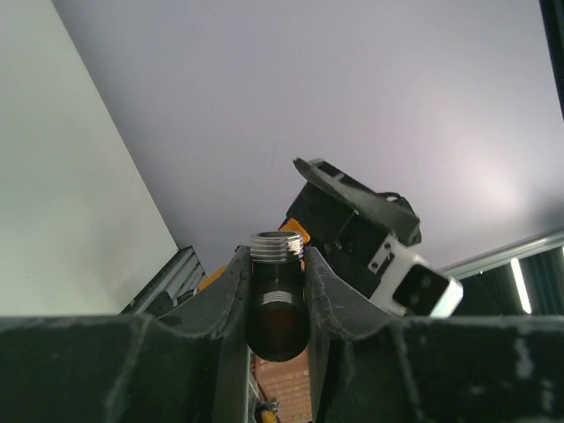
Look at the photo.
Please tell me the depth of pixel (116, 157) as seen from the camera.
It's 27.5 in away.

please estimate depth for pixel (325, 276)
4.2 in, roughly.

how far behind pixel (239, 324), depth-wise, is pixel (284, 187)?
Around 29.1 in, I think.

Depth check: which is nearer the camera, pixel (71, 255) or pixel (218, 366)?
I'd say pixel (218, 366).

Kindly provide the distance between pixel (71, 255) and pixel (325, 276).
That's roughly 19.5 in.

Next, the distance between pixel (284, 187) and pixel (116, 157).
It's about 14.6 in.

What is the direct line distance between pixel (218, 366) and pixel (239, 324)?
My estimate is 1.1 in.

